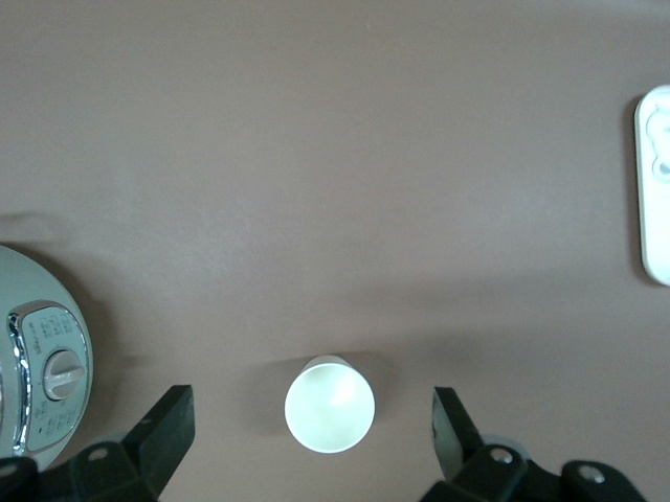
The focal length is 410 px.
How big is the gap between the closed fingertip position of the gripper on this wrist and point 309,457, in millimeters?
303

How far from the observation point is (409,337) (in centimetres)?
43.6

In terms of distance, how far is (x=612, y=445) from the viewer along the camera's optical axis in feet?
1.457

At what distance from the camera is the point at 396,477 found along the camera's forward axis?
43.0cm

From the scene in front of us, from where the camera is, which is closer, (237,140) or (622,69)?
(237,140)

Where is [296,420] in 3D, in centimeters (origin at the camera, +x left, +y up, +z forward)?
(3.6, -14.3, 35.0)

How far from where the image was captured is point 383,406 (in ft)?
1.417

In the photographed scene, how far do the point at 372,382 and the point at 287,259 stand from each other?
0.521 ft

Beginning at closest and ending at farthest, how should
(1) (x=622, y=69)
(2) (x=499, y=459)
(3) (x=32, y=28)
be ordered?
(2) (x=499, y=459), (3) (x=32, y=28), (1) (x=622, y=69)

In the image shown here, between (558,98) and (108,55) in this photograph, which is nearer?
(108,55)

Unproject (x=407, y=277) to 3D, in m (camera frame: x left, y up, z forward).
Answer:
(-0.075, -0.024, 0.437)

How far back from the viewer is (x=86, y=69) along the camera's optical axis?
1.388 ft

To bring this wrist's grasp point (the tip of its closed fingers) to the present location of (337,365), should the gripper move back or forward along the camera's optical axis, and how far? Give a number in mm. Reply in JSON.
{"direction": "forward", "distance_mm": 193}

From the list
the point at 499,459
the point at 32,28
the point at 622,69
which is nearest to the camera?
the point at 499,459

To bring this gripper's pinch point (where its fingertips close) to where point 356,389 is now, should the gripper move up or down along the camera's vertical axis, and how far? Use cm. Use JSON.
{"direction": "down", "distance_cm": 5.7}

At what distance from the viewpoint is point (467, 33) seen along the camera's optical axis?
44.9cm

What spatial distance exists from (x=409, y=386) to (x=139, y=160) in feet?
1.224

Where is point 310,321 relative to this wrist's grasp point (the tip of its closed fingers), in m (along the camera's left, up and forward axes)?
(0.019, -0.008, 0.266)

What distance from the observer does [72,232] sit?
0.418m

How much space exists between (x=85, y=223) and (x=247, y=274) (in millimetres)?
176

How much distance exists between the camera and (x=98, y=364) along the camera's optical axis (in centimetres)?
41.6

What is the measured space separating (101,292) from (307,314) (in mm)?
215

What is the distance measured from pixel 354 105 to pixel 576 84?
25.4cm

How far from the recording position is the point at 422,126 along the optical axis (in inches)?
17.43

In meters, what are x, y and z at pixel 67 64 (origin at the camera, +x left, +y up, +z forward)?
(0.284, 0.201, 0.422)

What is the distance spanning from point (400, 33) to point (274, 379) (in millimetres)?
399

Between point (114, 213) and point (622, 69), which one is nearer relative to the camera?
point (114, 213)
